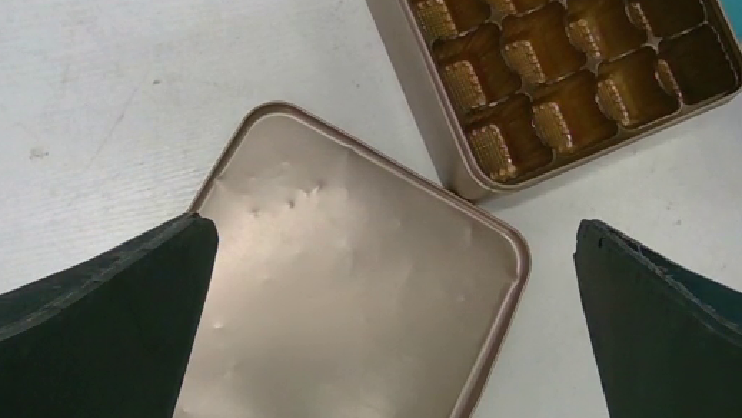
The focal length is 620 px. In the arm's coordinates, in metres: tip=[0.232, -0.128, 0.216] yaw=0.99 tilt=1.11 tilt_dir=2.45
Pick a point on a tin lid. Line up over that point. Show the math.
Tin lid: at (368, 282)
Going straight down, the gripper lands at: (326, 267)
Offset right in the image ≈ 0.023 m
Offset up in the image ≈ -0.008 m
Image right, in the arm's axes = (cos(yaw), sin(yaw)) = (cos(0.99), sin(0.99)) = (0.549, 0.836)
Image up, in the arm's axes = (-sin(yaw), cos(yaw)) = (-0.836, 0.549)
Move = offset right × image right + offset up × image up = 0.023 × (0.549, 0.836) + (-0.008) × (-0.836, 0.549) = (0.019, 0.015) m
New position = tip + move = (0.232, -0.128) + (0.019, 0.015) = (0.251, -0.113) m
Length of the move = √(0.019² + 0.015²) = 0.024 m
Lined up already (within 0.02 m)? 0.024 ≥ 0.02, so no
